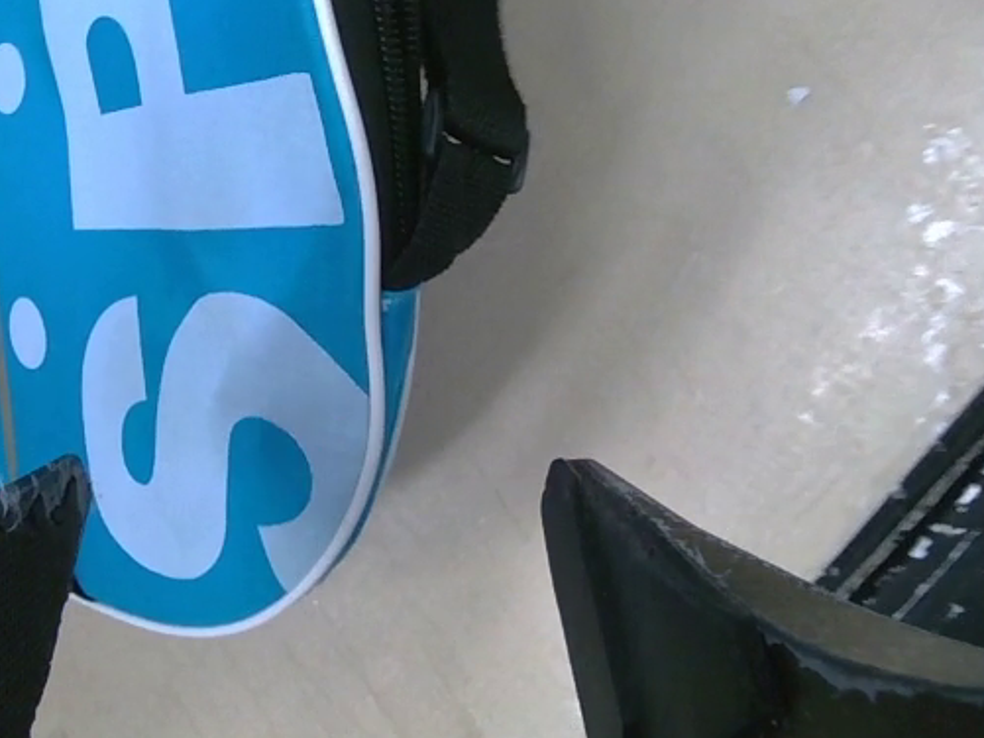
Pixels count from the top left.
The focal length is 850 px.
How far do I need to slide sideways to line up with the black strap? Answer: 2.9 centimetres right
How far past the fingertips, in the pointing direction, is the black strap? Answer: 4.5 centimetres
